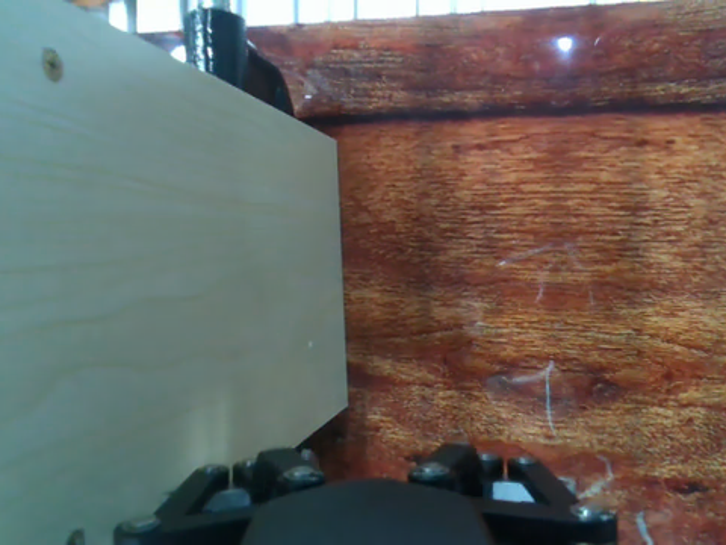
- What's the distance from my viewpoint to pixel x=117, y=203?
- ~203 mm.
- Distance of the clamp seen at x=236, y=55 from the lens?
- ~305 mm.
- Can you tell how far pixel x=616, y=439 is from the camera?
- ~387 mm.
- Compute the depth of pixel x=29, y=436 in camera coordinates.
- ~166 mm.
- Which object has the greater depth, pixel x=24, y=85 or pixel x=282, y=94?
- Pixel x=282, y=94.
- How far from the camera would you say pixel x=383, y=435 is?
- ~424 mm.
